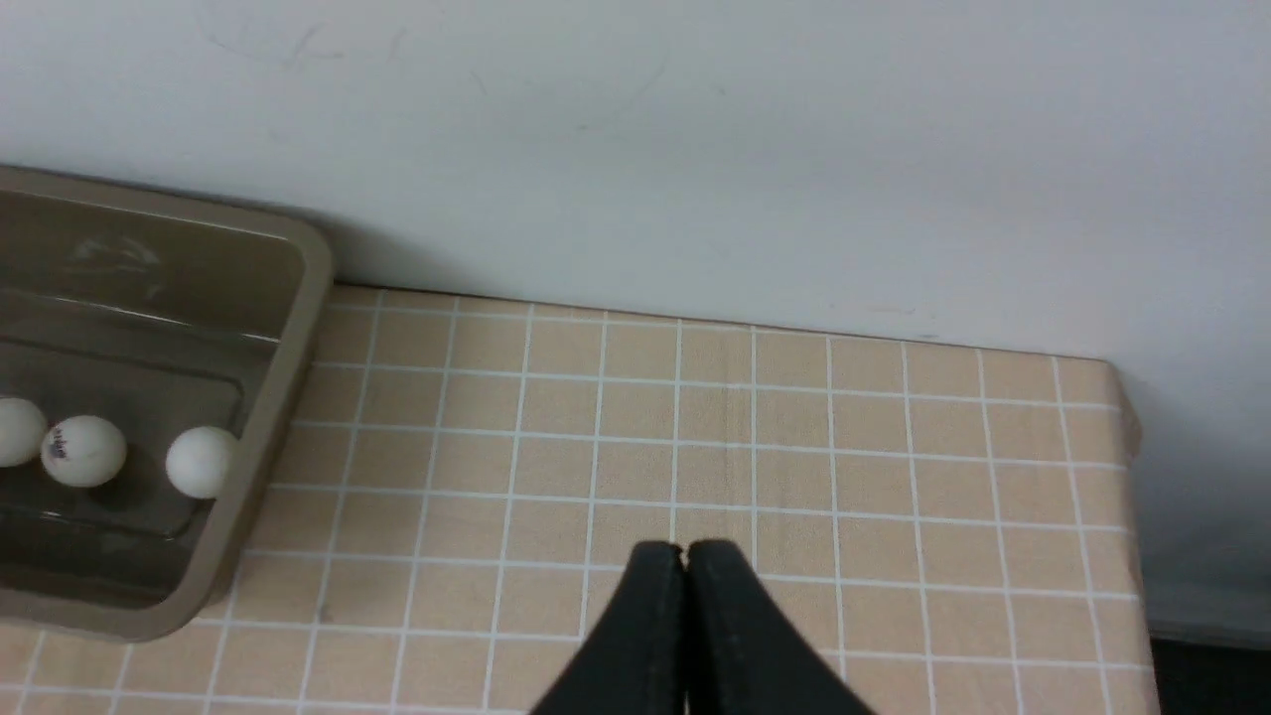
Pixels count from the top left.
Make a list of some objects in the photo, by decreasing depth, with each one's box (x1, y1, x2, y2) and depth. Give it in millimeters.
brown tray: [0, 168, 333, 641]; 558 mm
white ball: [0, 397, 48, 468]; 494 mm
white ball: [41, 415, 127, 488]; 490 mm
white ball: [165, 426, 237, 500]; 481 mm

